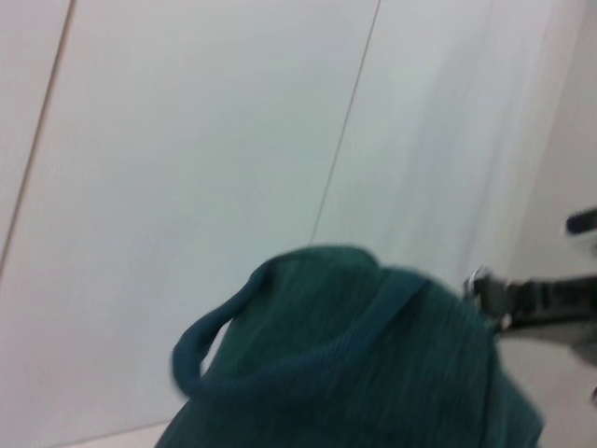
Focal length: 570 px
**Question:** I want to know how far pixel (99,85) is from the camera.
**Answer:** 40.1 cm

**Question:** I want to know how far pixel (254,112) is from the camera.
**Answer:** 54.2 cm

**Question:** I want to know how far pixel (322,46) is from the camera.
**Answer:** 60.3 cm

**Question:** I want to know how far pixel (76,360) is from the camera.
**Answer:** 45.0 cm

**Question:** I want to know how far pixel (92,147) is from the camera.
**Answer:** 41.0 cm

